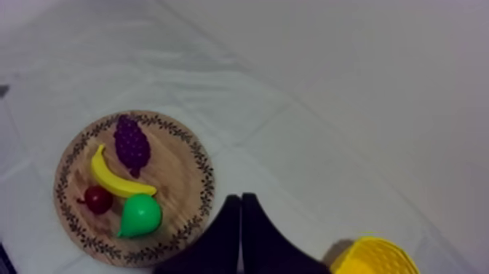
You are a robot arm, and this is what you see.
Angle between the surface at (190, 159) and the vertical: 82 deg
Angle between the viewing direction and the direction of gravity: 32 deg
